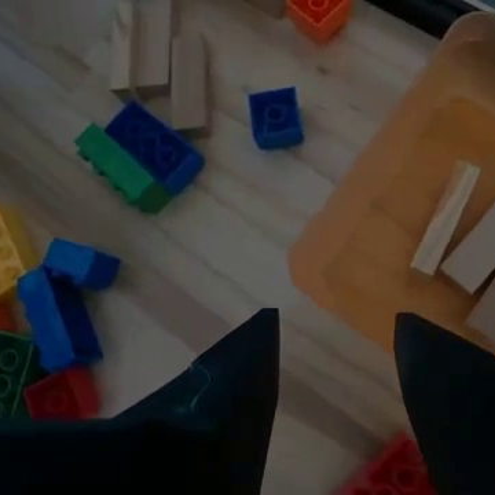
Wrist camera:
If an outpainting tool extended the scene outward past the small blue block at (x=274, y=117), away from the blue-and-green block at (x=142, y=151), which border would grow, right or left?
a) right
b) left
a
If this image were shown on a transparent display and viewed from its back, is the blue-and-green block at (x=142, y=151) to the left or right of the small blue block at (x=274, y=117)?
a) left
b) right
b
